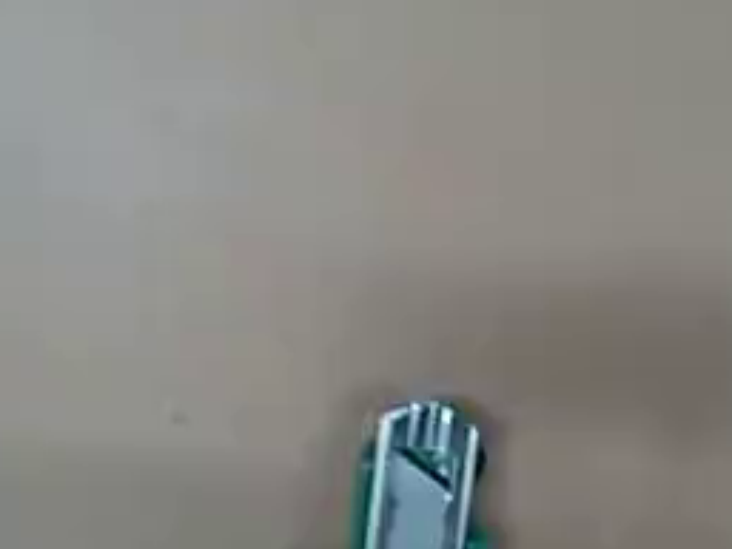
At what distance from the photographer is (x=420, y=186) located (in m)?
0.240

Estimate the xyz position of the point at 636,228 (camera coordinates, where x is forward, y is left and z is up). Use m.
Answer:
(0.237, -0.059, 0.010)

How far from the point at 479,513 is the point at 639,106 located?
0.095m

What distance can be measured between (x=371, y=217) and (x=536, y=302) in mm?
40

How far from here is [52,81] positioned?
0.245 m

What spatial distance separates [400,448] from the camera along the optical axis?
22.5cm

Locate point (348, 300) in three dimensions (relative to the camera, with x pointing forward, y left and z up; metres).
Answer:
(0.242, 0.003, -0.006)

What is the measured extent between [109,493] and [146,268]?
0.051m

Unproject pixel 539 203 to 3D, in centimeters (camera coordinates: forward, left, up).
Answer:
(23.8, -3.8, 1.5)

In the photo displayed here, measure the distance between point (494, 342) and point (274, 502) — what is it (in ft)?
0.197

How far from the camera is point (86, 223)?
24.5 cm

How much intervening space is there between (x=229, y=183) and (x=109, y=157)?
2.6 cm

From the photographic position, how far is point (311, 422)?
0.244m

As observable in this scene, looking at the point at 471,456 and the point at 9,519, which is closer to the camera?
the point at 471,456

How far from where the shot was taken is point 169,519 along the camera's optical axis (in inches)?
9.71

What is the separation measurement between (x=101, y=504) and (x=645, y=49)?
155 millimetres

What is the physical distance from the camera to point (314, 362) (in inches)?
9.57

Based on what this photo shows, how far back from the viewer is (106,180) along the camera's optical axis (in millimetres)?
245

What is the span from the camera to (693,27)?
0.769 feet
